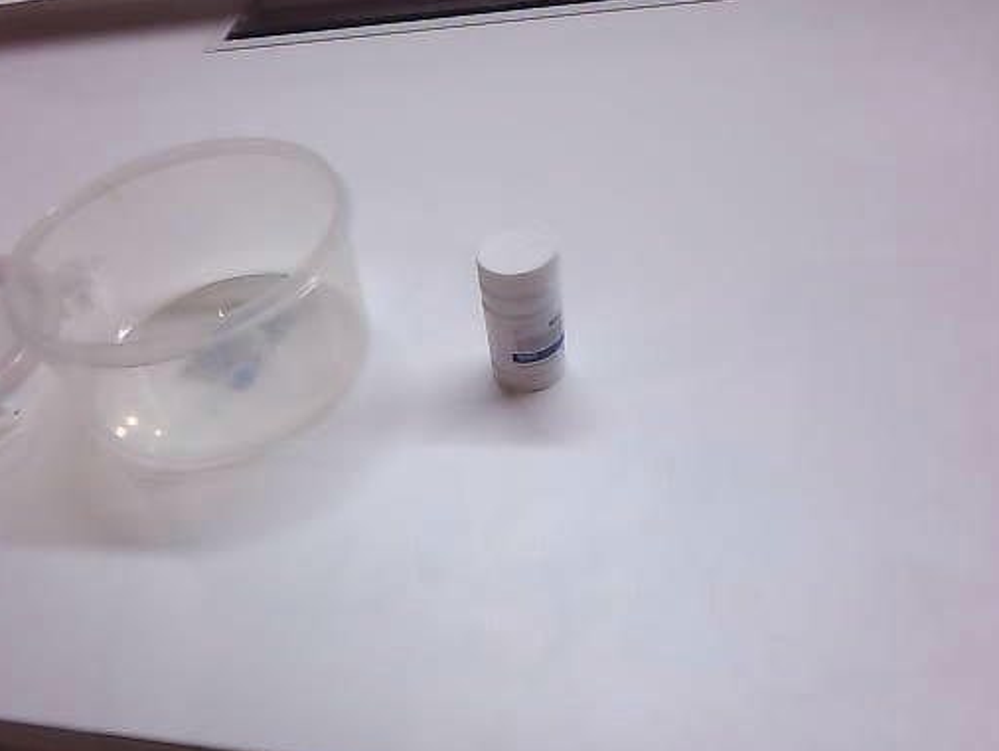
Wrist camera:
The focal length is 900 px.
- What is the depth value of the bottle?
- Around 34.9 centimeters
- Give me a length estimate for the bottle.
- Around 6.8 centimeters
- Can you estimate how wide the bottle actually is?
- Around 3.0 centimeters
